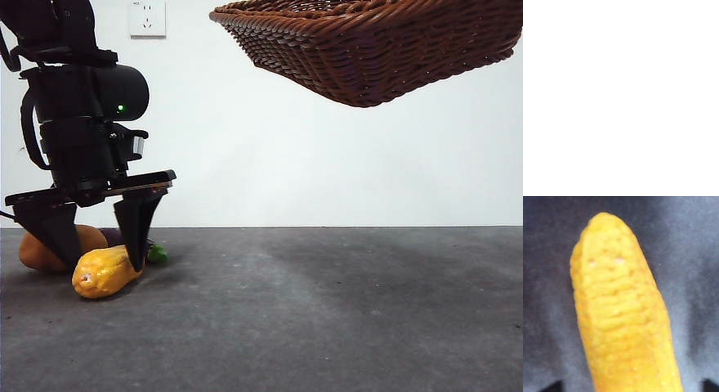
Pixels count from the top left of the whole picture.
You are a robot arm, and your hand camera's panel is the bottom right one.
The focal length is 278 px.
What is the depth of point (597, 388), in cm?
11.6
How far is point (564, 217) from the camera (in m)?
0.130
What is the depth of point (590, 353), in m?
0.113
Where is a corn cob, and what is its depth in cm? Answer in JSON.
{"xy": [631, 369], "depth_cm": 10.8}
